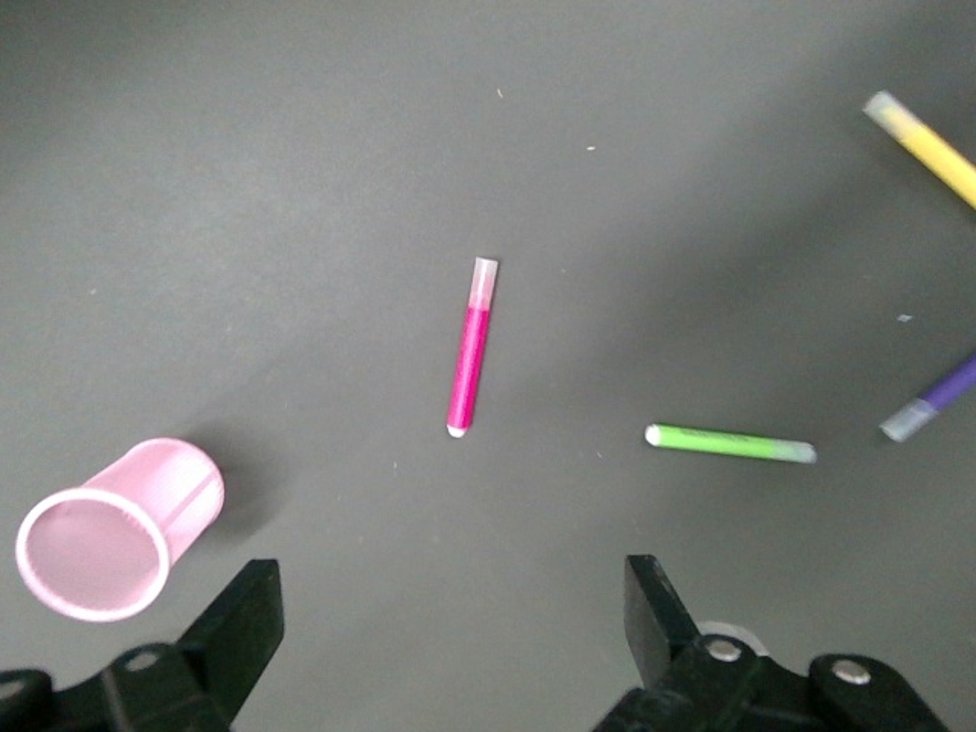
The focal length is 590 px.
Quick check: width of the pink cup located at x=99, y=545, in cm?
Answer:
About 8.4 cm across.
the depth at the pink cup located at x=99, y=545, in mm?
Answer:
Roughly 421 mm.
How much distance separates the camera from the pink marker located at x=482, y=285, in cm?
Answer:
The pink marker located at x=482, y=285 sits about 42.7 cm away.
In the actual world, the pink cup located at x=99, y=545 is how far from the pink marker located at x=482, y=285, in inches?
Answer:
Best guess: 13.1 in.
